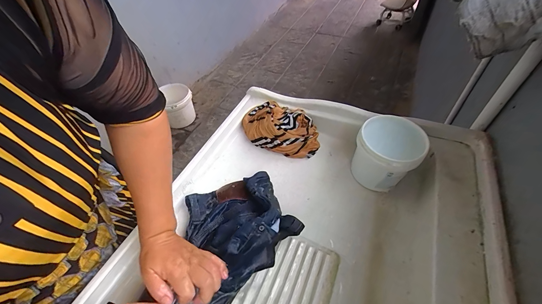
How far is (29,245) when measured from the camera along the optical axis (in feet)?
0.687

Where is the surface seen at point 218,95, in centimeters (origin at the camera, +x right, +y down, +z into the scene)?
(-42.6, -45.9, 197.3)

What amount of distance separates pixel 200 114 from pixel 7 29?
66.90 inches

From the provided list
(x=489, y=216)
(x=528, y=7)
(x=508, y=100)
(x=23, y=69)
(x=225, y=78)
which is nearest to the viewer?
(x=23, y=69)

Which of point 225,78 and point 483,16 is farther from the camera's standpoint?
point 225,78

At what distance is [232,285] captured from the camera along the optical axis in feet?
1.227

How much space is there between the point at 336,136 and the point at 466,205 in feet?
0.953

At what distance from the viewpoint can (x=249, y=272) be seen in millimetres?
379

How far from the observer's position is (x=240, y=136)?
0.608 meters

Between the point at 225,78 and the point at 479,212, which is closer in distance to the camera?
the point at 479,212

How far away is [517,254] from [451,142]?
0.826 ft

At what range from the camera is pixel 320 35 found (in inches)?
103.07

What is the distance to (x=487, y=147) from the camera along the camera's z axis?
0.483 metres

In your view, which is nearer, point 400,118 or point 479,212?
point 479,212

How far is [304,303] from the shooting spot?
40.7cm

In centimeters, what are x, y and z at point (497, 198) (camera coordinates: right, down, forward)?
(37.6, 7.8, 40.6)

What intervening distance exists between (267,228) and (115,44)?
31.8cm

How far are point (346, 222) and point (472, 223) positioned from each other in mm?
206

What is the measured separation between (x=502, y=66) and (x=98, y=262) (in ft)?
3.108

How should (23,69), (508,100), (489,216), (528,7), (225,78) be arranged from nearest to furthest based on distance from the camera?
(23,69)
(528,7)
(489,216)
(508,100)
(225,78)

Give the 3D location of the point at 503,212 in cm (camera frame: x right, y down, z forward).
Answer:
(36.8, 9.7, 38.7)

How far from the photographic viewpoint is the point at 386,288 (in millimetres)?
421

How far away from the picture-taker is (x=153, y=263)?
0.352 metres
